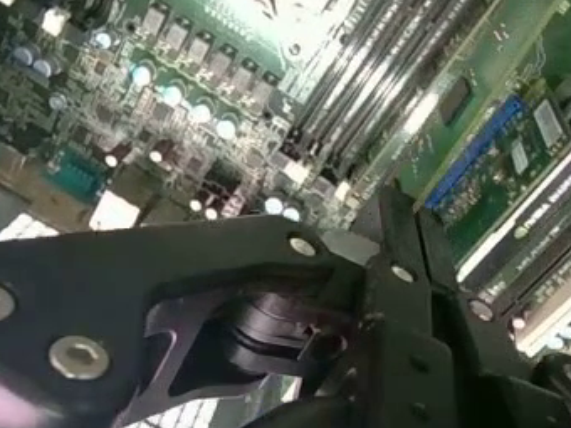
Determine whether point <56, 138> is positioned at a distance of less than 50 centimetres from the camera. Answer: yes
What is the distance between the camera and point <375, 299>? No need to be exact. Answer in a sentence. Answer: From the viewpoint of this photo, point <375, 299> is 12 centimetres away.
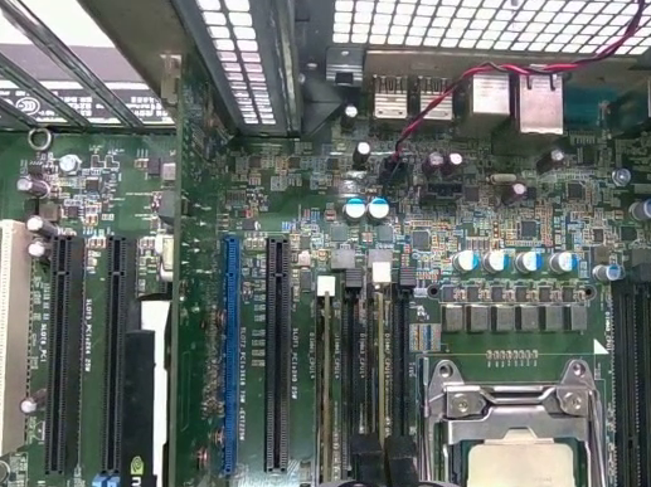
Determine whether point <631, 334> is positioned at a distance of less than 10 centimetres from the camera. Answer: no
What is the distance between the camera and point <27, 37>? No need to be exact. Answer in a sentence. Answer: From the viewpoint of this photo, point <27, 37> is 14 centimetres away.
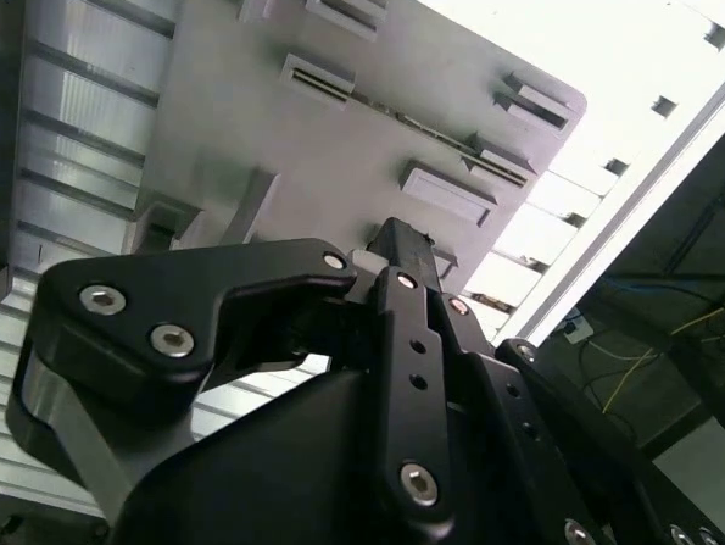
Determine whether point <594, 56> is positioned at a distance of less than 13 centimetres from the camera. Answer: no
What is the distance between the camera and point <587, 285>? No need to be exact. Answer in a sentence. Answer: From the viewpoint of this photo, point <587, 285> is 34 centimetres away.
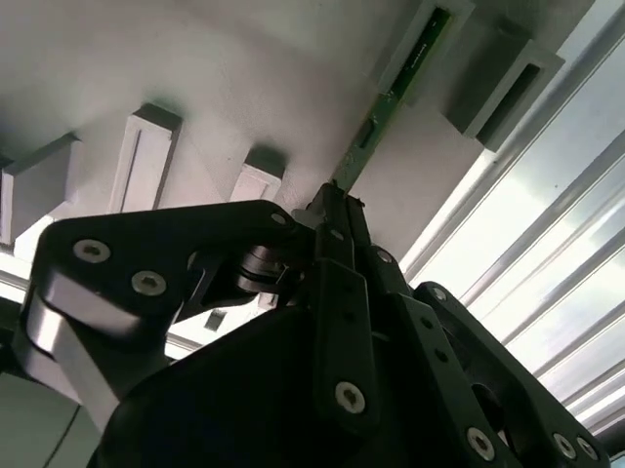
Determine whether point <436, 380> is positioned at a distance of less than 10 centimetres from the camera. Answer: yes
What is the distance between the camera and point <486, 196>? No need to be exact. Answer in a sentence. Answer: From the viewpoint of this photo, point <486, 196> is 18 centimetres away.
